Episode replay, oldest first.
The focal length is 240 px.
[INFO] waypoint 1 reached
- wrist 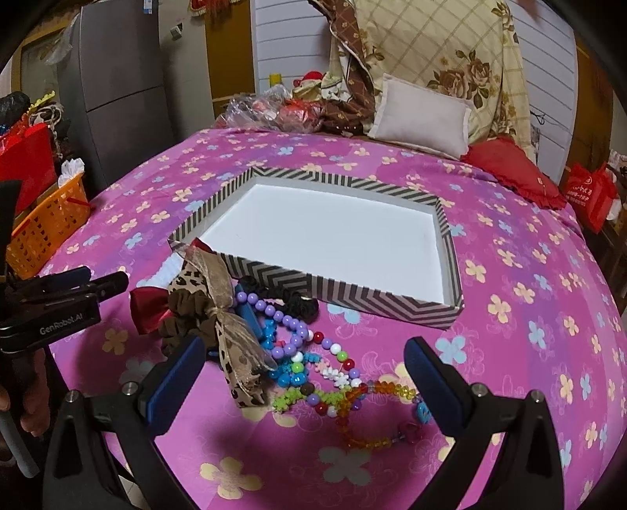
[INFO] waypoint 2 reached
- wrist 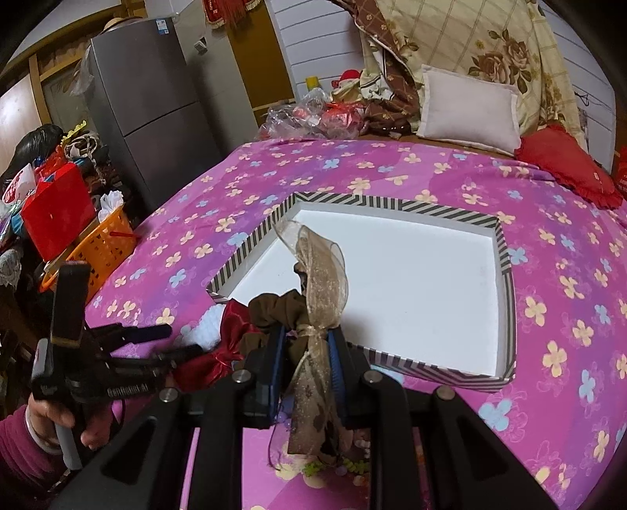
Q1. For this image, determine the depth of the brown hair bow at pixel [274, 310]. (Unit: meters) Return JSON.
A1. {"value_m": 0.122}

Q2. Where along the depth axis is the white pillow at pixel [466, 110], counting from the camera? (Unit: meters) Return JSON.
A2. {"value_m": 0.560}

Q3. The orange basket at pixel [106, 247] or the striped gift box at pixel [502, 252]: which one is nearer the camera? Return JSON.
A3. {"value": "striped gift box"}

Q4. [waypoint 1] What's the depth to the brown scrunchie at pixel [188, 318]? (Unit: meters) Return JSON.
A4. {"value_m": 0.179}

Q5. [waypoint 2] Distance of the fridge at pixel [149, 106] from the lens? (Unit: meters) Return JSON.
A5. {"value_m": 0.877}

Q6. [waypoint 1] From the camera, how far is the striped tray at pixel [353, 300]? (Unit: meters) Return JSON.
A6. {"value_m": 0.216}

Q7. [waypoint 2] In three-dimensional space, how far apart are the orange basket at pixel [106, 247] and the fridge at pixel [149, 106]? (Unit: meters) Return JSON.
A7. {"value_m": 0.999}

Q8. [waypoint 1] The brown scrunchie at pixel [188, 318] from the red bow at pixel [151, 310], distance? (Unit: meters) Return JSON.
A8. {"value_m": 0.052}

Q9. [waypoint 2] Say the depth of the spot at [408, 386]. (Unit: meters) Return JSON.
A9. {"value_m": 0.178}

